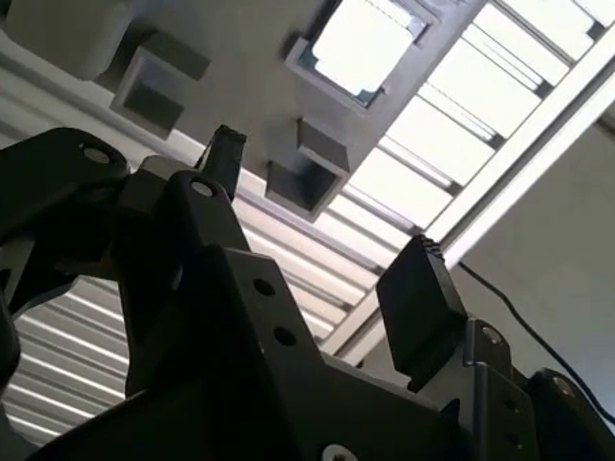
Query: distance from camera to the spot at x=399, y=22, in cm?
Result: It's roughly 27.5 cm from the lens.
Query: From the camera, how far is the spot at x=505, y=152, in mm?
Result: The spot at x=505, y=152 sits about 337 mm away.
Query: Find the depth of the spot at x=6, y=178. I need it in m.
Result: Its depth is about 0.087 m.
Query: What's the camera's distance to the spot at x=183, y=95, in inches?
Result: About 12.2 in.
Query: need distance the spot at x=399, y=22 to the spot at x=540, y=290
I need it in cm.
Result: Best guess: 134.3 cm.
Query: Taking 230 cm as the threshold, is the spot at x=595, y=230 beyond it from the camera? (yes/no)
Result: no
